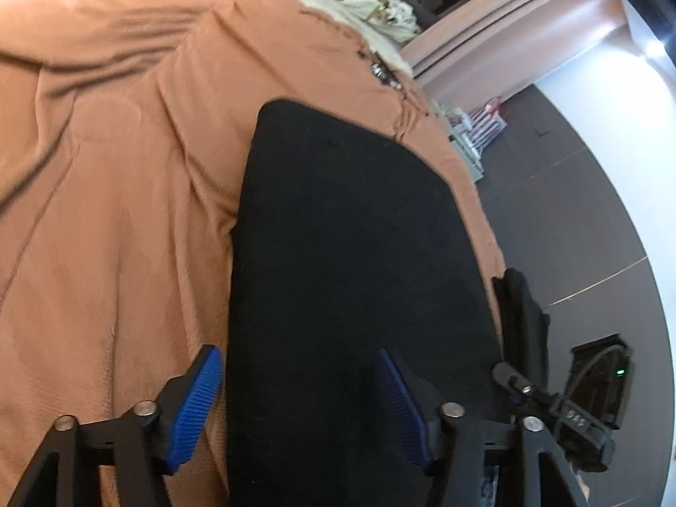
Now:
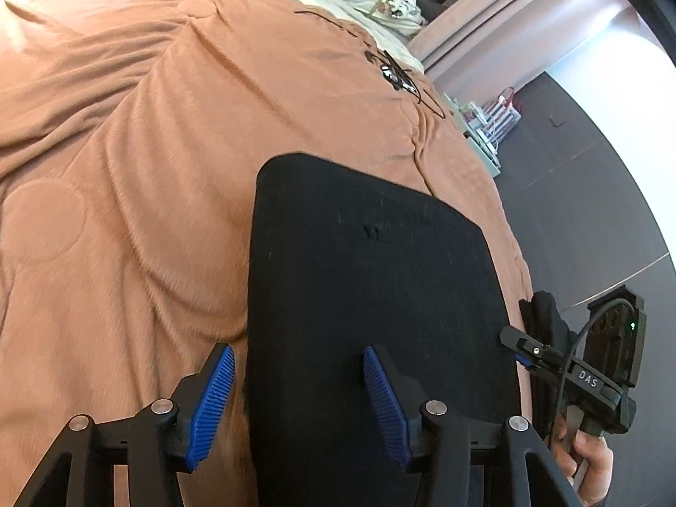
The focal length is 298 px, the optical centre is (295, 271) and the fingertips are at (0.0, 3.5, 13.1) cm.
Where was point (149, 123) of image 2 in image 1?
[188, 75]
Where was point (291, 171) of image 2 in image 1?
[289, 115]
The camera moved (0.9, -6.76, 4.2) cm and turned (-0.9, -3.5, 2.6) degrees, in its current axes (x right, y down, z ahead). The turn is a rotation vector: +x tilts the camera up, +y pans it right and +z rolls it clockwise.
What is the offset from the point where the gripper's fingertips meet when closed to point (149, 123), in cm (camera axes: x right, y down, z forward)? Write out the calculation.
In image 1: (188, 75)
Lens distortion: too large to triangulate
Depth by eye ≈ 15.5 cm
Right of the camera ≈ -9.2 cm
Down from the camera ≈ -9.4 cm
Offset = (right, down, depth) - fingertips = (-9.2, -9.4, 15.5) - (0.0, 3.5, 13.1) = (-9.2, -12.9, 2.4) cm
Would the fingertips close on that exact spot? no
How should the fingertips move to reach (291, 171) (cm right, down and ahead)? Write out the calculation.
In image 1: (289, 115)
Lens distortion: too large to triangulate
Depth by eye ≈ 16.0 cm
Right of the camera ≈ -0.2 cm
Down from the camera ≈ -5.6 cm
Offset = (right, down, depth) - fingertips = (-0.2, -5.6, 16.0) - (0.0, 3.5, 13.1) = (-0.2, -9.1, 2.9) cm
Would the fingertips close on that exact spot? no
